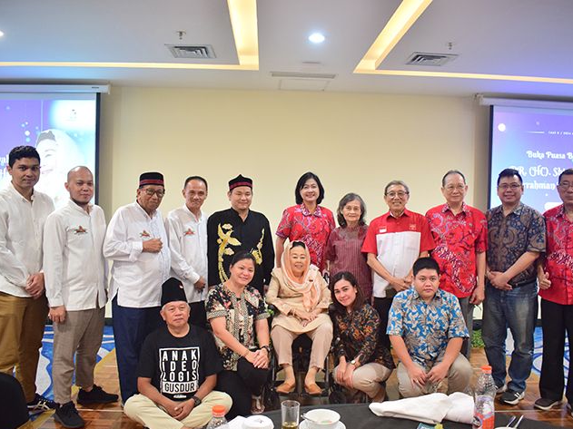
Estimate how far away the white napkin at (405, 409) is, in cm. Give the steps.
Edge pixels: (372, 413), (450, 401)
True size ≈ 31.2 cm
Size in the image = sqrt((450 - 372)^2 + (413 - 401)^2) = 79 px
Focal length ≈ 450 px
Distance = focal length * true size / size in the image = 450 * 31.2 / 79 = 177.7 cm
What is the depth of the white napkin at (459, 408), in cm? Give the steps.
Edge pixels: (459, 392), (459, 422)
True size ≈ 12.2 cm
Size in the image = 422 - 392 = 30 px
Distance = focal length * true size / size in the image = 450 * 12.2 / 30 = 183.0 cm
